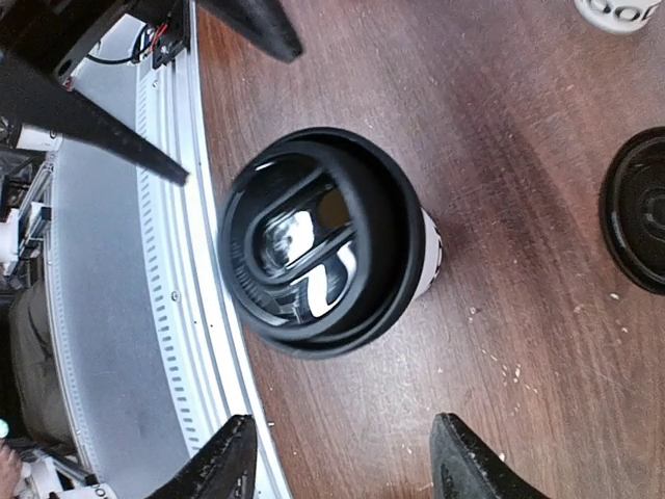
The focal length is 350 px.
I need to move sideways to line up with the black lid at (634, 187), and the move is 6.3 inches to the right.
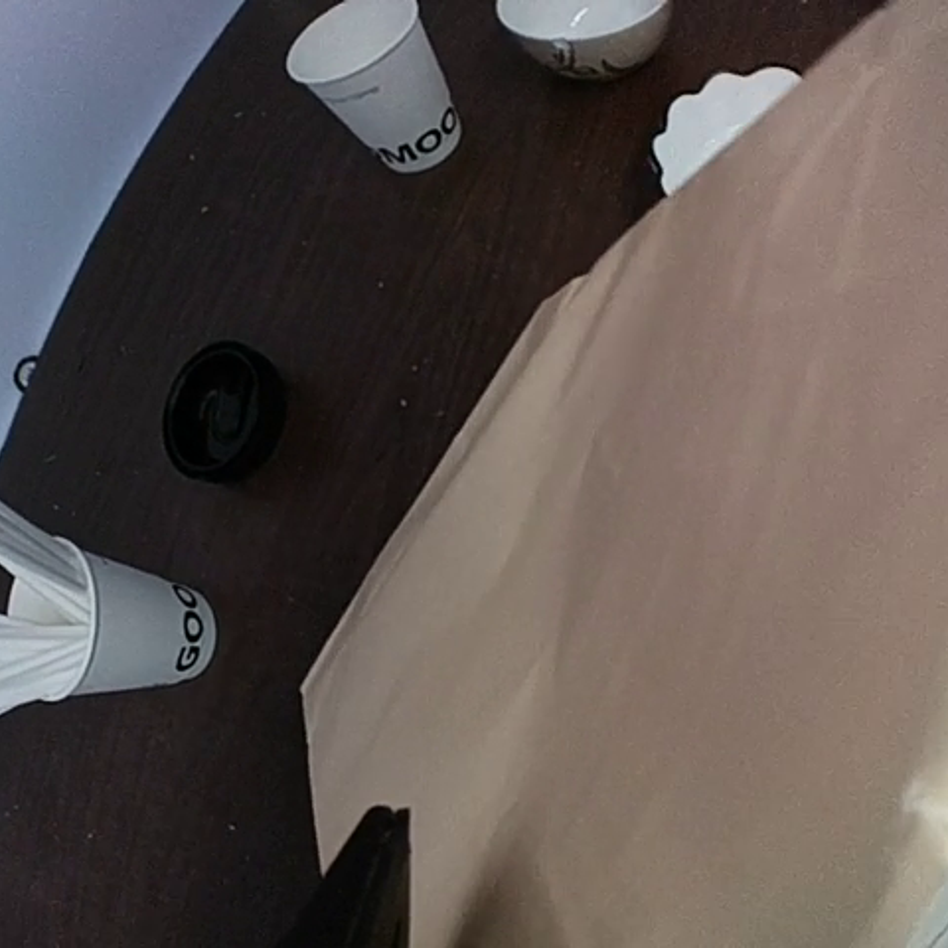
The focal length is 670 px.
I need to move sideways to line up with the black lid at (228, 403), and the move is 6.4 inches to the left.
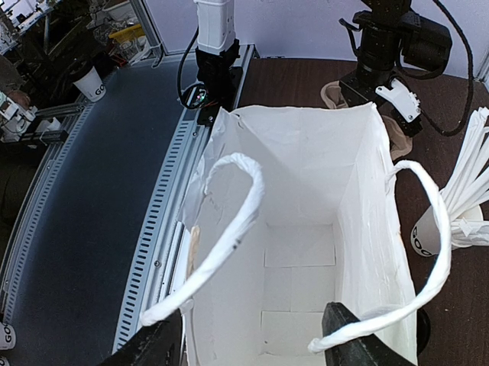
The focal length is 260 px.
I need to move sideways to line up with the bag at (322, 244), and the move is 4.4 inches to the right.
